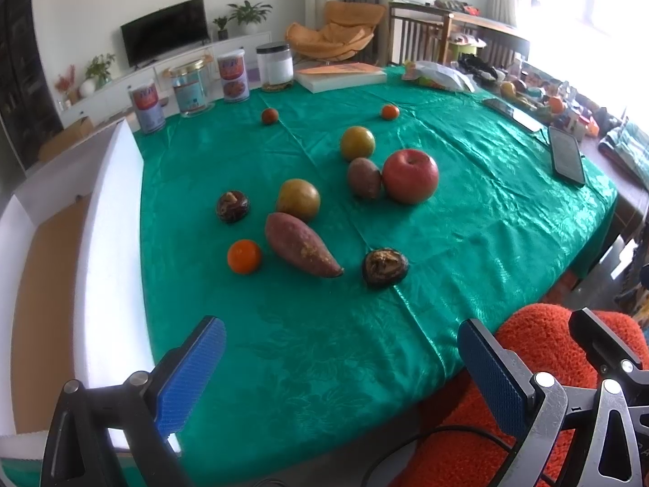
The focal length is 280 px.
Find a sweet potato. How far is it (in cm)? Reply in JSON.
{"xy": [300, 244], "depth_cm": 25.1}
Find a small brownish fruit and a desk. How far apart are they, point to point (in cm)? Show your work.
Small brownish fruit: pixel (364, 177), depth ≈ 31.5 cm
Desk: pixel (479, 219), depth ≈ 31.8 cm
Difference across the image ≈ 15.3 cm
Depth difference = 31.8 - 31.5 = 0.3 cm
Straight-line distance = sqrt(difference across the image^2 + depth difference^2) = sqrt(15.3^2 + 0.3^2) = 15.3 cm
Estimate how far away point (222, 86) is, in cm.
53.8
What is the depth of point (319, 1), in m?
2.02
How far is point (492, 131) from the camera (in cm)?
48.0
